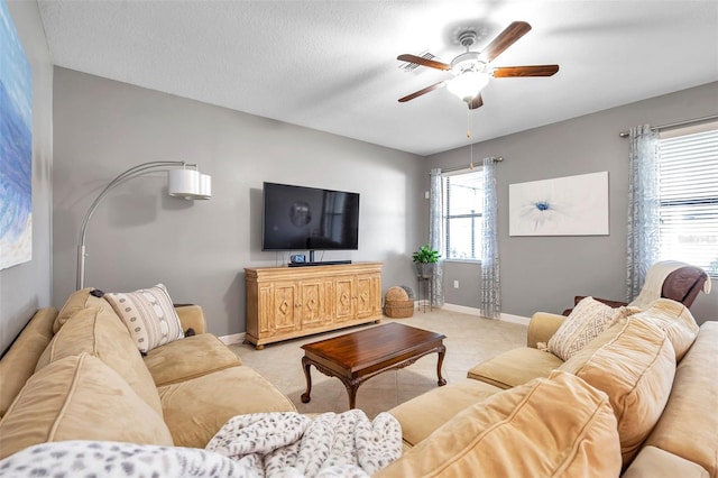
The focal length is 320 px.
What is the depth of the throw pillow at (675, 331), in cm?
131.1
